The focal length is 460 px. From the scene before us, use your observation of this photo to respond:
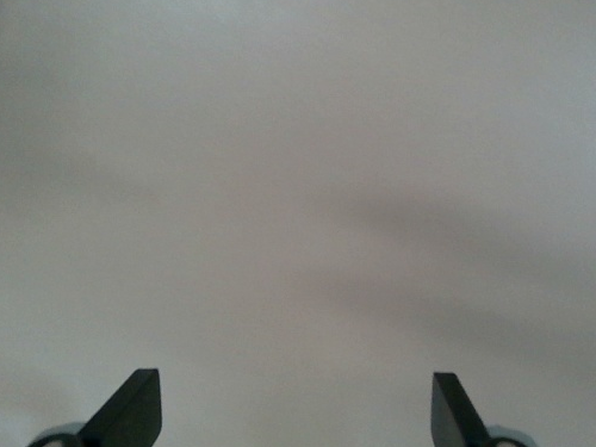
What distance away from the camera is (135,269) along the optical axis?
528 millimetres

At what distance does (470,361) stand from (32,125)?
542 mm

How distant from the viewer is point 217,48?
0.45 metres

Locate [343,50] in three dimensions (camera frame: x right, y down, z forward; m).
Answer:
(0.045, -0.167, 0.439)

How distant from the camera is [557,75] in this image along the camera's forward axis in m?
0.43

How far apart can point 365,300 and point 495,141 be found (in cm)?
21.9

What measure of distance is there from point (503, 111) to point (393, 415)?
37.3 cm

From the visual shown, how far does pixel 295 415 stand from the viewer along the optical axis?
1.859 feet

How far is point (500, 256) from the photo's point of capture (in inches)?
19.08

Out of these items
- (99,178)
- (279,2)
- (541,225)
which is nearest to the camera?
(279,2)

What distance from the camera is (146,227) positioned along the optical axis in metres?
0.51

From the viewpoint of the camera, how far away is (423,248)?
490 millimetres

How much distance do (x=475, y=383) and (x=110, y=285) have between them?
43.7 centimetres

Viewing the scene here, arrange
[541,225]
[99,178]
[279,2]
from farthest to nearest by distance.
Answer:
[99,178]
[541,225]
[279,2]

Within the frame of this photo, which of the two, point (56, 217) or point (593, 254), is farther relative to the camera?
point (56, 217)

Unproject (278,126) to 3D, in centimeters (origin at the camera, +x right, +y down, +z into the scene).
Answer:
(-1.9, -9.8, 46.7)

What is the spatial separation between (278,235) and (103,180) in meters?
0.19

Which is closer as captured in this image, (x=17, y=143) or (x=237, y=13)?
(x=237, y=13)

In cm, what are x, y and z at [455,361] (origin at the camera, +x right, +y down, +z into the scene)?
(18.4, 16.1, 52.6)

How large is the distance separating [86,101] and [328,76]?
246mm

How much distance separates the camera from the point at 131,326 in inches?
21.65

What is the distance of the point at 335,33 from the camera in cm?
43.6

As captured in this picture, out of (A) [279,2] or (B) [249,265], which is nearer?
(A) [279,2]
